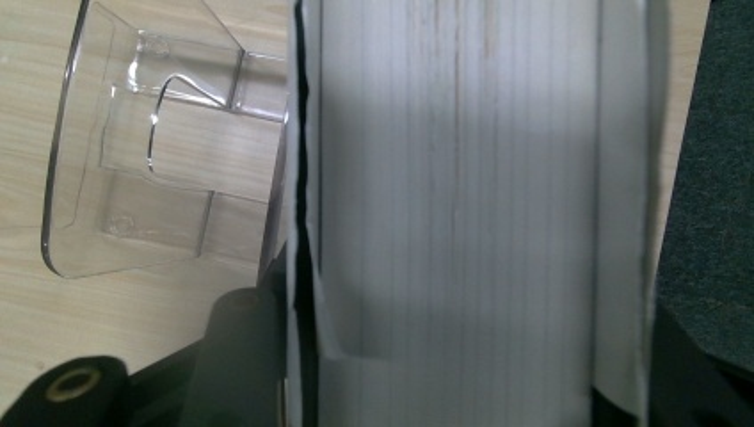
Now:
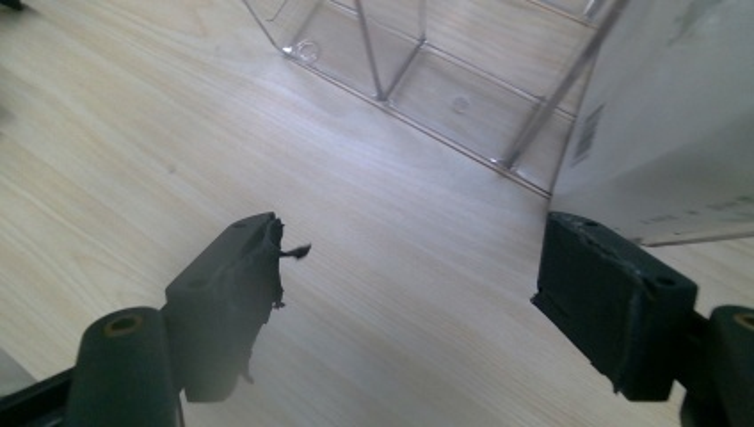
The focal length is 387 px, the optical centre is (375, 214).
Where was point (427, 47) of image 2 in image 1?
[221, 192]
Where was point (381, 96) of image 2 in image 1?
[198, 248]
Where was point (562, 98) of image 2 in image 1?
hidden
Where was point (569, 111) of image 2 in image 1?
hidden
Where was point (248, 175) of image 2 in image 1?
[111, 349]
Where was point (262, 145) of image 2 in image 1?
[113, 319]
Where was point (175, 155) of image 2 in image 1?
[37, 352]
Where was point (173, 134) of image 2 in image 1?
[27, 334]
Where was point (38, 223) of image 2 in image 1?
out of view
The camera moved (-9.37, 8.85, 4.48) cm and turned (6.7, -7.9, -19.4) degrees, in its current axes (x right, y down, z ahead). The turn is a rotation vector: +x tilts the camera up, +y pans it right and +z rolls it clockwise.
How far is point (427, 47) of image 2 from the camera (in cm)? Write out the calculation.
Same point in image 1: (221, 192)
Lens distortion: small
With the camera's turn undone = (221, 192) rotated by (-6.7, 7.9, 19.4) degrees = (288, 198)
Parallax in y = 198 - 47 = 151 px
Pixels from centre = 198 - 214 = -16 px
Depth = (focal length × move down - pixels from centre × move ahead) / parallax = (387 × 8.85 - (-16) × 4.48) / 151 = (3424.95 - (-71.68)) / 151 = 3496.63 / 151 = 23.2 cm
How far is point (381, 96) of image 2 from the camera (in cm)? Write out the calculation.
Same point in image 1: (198, 248)
Lens distortion: small
With the camera's turn undone = (198, 248) rotated by (-6.7, 7.9, 19.4) degrees = (249, 241)
Parallax in y = 241 - 96 = 145 px
Pixels from centre = 241 - 214 = 27 px
Depth = (focal length × move down - pixels from centre × move ahead) / parallax = (387 × 8.85 - 27 × 4.48) / 145 = (3424.95 - 120.96) / 145 = 3303.99 / 145 = 22.8 cm
